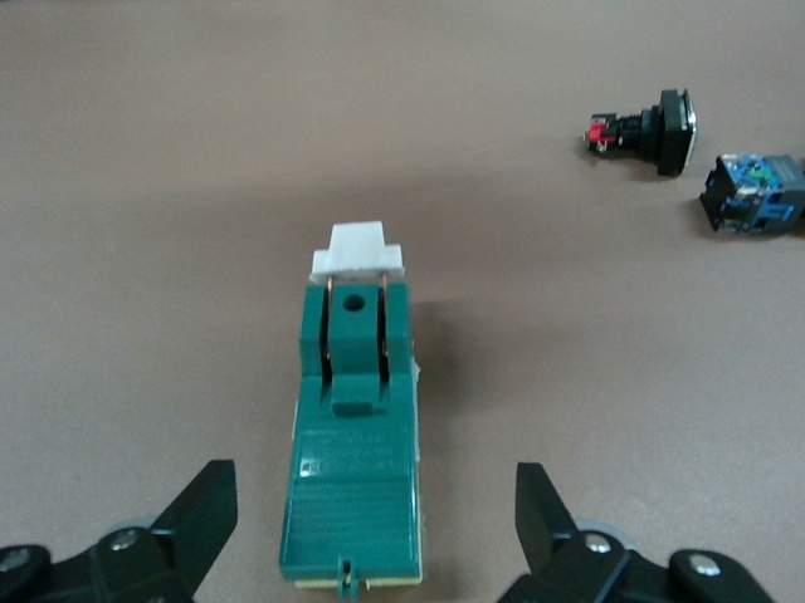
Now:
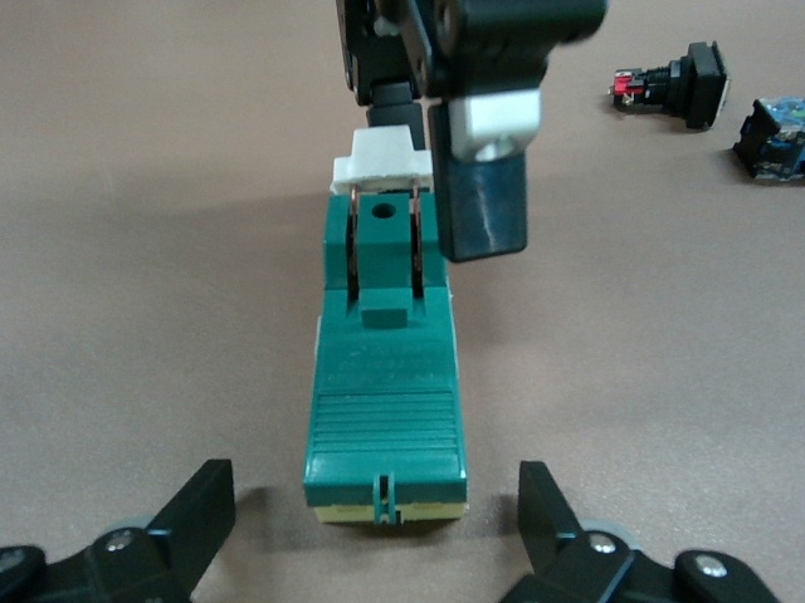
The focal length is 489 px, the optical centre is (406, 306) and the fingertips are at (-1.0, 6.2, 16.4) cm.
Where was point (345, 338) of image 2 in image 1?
[318, 426]
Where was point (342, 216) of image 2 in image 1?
[318, 308]
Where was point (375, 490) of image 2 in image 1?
[339, 572]
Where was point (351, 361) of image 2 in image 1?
[322, 448]
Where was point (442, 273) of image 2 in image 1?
[406, 360]
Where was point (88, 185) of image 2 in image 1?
[90, 244]
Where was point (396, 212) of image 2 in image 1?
[365, 304]
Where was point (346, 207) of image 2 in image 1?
[322, 299]
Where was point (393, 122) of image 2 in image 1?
[367, 218]
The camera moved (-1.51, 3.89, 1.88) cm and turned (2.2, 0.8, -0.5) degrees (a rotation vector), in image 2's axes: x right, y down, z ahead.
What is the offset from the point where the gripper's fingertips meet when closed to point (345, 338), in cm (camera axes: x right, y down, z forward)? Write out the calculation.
Match in image 1: (318, 426)
Lens distortion: small
Corrected for the turn = (318, 426) rotated by (-2.2, -0.8, 0.5) degrees = (309, 446)
Parallax in y = 446 - 338 = 108 px
Pixels from centre = 446 - 306 = 140 px
Depth = (focal length * move down - pixels from centre * move ahead) / parallax = (489 * 3.89 - 140 * 1.88) / 108 = (1902.21 - 263.2) / 108 = 1639.01 / 108 = 15.2 cm
Right of the camera = (x - centre x) * depth / focal length = (345 - 406) * 15.2 / 489 = -1.9 cm
Down from the camera = (y - centre y) * depth / focal length = (338 - 306) * 15.2 / 489 = 1.0 cm
Offset = (right, down, depth) - fingertips = (-1.9, 1.0, 15.2) - (-1.0, 6.2, 16.4) = (-0.9, -5.2, -1.2) cm
Between the fingers? no
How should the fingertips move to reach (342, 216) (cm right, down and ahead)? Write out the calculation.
Match in image 1: (318, 308)
Lens distortion: small
Corrected for the turn = (318, 308) rotated by (-2.2, -0.8, 0.5) degrees = (311, 326)
Parallax in y = 326 - 216 = 110 px
Pixels from centre = 326 - 306 = 20 px
Depth = (focal length * move down - pixels from centre * move ahead) / parallax = (489 * 3.89 - 20 * 1.88) / 110 = (1902.21 - 37.6) / 110 = 1864.61 / 110 = 17.0 cm
Right of the camera = (x - centre x) * depth / focal length = (342 - 406) * 17.0 / 489 = -2.2 cm
Down from the camera = (y - centre y) * depth / focal length = (216 - 306) * 17.0 / 489 = -3.1 cm
Offset = (right, down, depth) - fingertips = (-2.2, -3.1, 17.0) - (-1.0, 6.2, 16.4) = (-1.2, -9.3, 0.6) cm
Between the fingers? no
